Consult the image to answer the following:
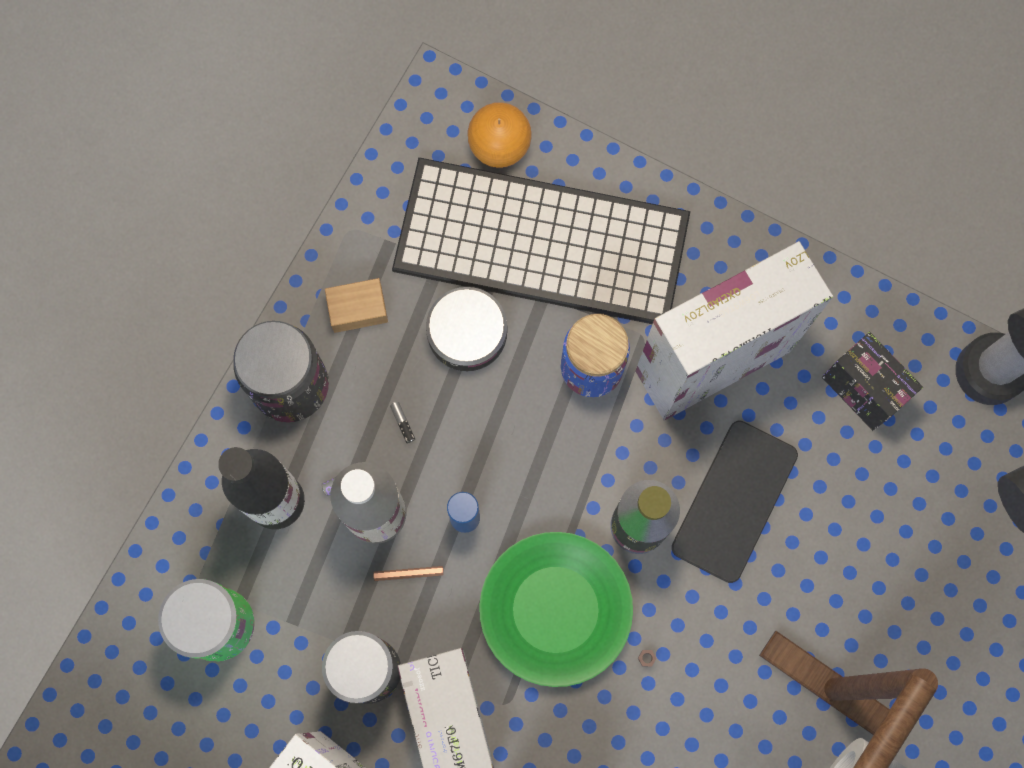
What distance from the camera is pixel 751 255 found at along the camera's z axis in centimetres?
157.7

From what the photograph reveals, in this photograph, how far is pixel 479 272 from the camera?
1.554 m

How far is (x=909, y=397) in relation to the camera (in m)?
1.466

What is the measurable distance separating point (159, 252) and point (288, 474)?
125.2cm

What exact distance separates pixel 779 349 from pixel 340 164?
1.301 meters

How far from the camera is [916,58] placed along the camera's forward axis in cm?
264.5

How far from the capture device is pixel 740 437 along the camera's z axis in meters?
1.525

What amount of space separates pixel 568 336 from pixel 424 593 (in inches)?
11.95

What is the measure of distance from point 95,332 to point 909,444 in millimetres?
1522

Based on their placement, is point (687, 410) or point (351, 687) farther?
point (687, 410)

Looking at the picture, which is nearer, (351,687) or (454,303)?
(351,687)

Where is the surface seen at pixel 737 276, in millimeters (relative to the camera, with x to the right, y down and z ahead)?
(208, -99, 1348)

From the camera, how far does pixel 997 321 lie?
2537 mm

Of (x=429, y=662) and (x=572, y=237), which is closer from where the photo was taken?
(x=429, y=662)

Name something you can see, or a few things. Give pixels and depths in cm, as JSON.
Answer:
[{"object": "box", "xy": [871, 381], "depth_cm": 147.0}, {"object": "cylinder", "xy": [463, 512], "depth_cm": 143.4}]

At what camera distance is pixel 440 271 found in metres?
1.558

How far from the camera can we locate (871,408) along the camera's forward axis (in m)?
1.489

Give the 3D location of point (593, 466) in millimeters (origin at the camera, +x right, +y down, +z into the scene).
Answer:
(85, 86, 1526)
